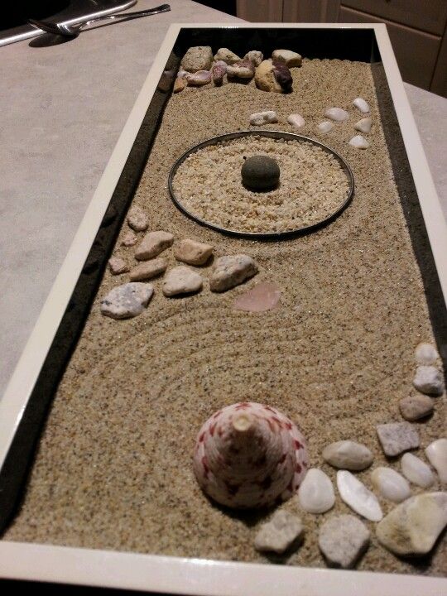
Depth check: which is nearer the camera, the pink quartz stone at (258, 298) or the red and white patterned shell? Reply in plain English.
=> The red and white patterned shell is nearer.
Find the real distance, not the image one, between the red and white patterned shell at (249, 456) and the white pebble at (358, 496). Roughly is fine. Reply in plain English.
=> Best guess: 3 in.
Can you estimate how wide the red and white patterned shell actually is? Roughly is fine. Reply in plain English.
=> About 2 in.
